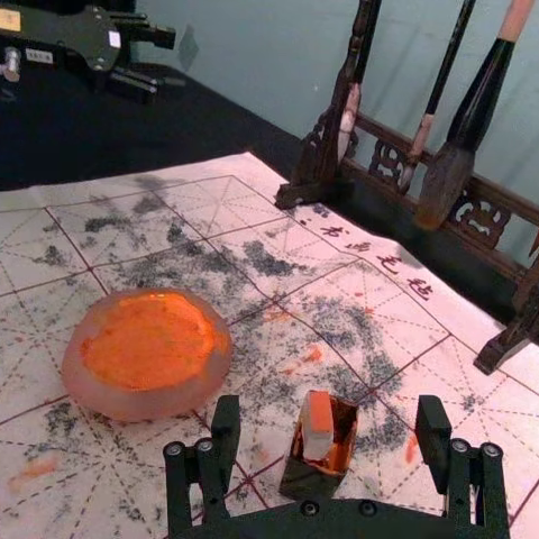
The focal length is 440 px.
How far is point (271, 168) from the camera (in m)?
0.535
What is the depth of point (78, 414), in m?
0.234
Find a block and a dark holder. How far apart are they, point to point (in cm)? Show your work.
Block: pixel (317, 432), depth ~ 17.1 cm
Dark holder: pixel (309, 483), depth ~ 20.2 cm
Offset across the image ~ 3.5 cm
Depth offset = 20.2 - 17.1 = 3.1 cm
Distance = sqrt(offset across the image**2 + depth offset**2) = sqrt(3.5**2 + 3.1**2) = 4.7 cm
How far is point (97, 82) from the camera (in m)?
0.347
